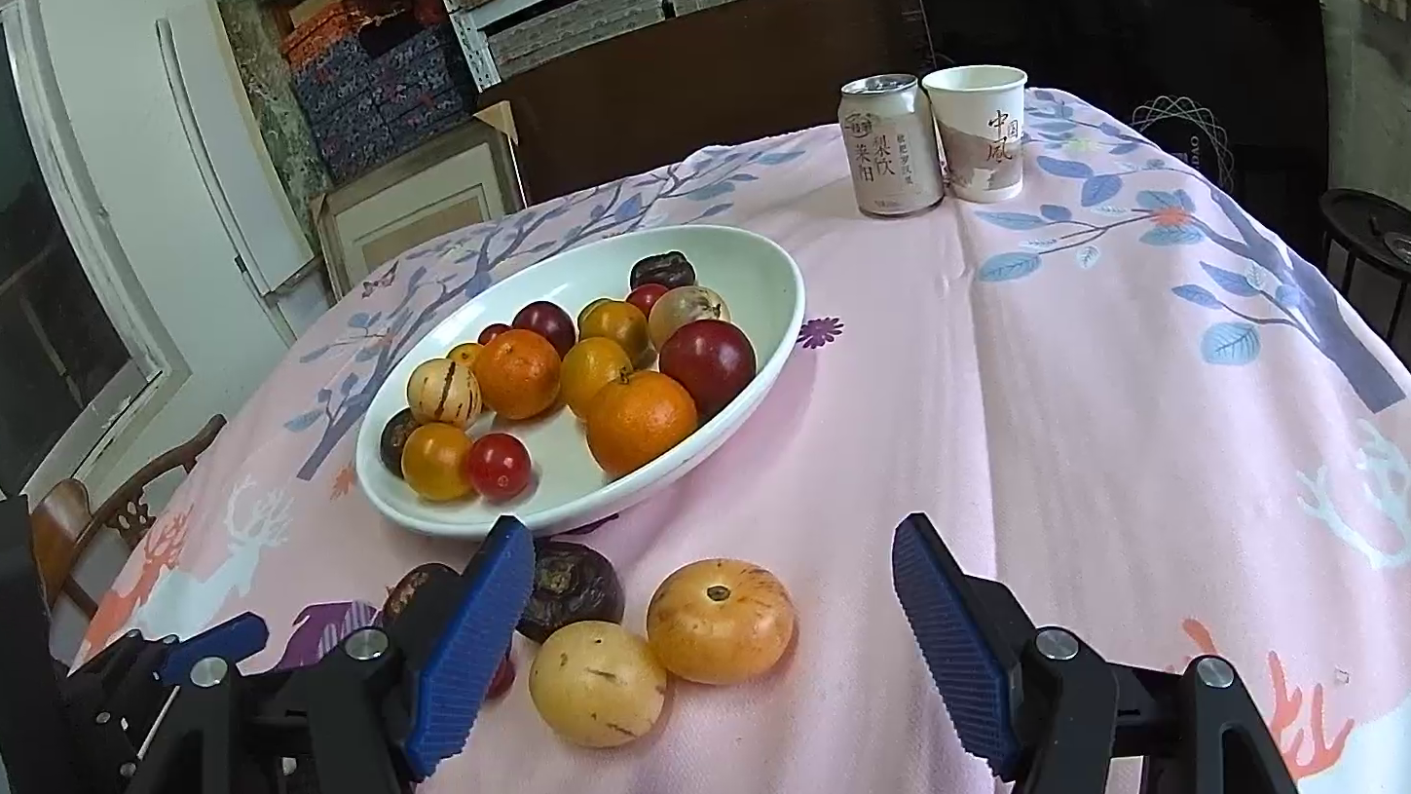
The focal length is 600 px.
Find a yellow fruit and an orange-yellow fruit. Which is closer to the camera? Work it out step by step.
Yellow fruit: pixel (595, 365), depth: about 26.9 cm
Orange-yellow fruit: pixel (639, 418), depth: about 22.4 cm
Compare the depths: 22.4 < 26.9
Closer to the camera: orange-yellow fruit
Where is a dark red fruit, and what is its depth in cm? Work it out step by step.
Location: (709, 357)
Opposite edges: (682, 384), (741, 332)
Apparent size = sqrt((741 - 682)^2 + (384 - 332)^2) = 79 px
True size: about 3.2 cm
Depth = focal length * true size / apparent size = 600 * 3.2 / 79 = 24.3 cm
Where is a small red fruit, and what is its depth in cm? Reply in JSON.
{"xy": [498, 467], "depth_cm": 24.4}
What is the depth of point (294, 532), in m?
0.296
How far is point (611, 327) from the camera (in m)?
0.298
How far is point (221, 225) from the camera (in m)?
1.049
